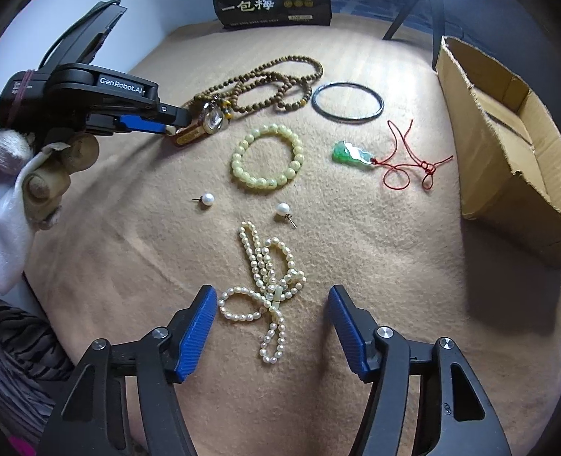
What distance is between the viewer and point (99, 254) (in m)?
0.164

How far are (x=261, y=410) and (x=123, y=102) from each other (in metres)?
0.213

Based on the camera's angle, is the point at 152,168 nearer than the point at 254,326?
No

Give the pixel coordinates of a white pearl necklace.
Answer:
(269, 284)

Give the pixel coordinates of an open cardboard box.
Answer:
(501, 135)

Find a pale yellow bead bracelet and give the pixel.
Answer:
[266, 157]

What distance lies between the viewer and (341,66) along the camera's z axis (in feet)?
0.694

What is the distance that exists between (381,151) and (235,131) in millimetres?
127

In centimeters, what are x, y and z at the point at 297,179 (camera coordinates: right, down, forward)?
(1.2, -3.4, 15.6)

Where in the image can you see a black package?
(273, 7)

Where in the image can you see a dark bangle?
(347, 103)

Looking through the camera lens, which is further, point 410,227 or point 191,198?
point 191,198

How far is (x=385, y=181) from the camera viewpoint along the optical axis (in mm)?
144

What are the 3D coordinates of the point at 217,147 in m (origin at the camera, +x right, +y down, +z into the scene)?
(-0.055, -0.070, 0.181)

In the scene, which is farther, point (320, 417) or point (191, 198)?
point (191, 198)

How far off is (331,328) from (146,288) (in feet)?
0.439

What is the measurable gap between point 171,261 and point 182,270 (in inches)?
0.50

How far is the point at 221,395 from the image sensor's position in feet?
0.353

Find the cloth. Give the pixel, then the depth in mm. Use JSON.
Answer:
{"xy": [132, 243], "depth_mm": 160}

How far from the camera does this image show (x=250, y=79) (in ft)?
0.728

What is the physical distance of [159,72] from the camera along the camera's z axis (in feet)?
0.983

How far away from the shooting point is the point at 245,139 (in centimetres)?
17.6

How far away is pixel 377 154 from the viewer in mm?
153
